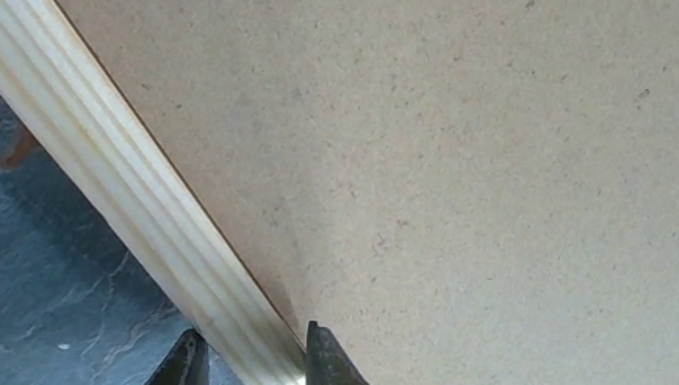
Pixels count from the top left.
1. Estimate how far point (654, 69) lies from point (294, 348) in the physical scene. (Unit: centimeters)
12.0 centimeters.
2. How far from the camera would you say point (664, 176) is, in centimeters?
21.1 centimeters.
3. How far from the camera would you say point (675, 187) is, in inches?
8.5 inches.
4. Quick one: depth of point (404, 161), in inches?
6.3 inches.
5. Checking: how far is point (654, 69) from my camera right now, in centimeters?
19.0 centimeters.
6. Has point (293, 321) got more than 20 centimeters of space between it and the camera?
No.
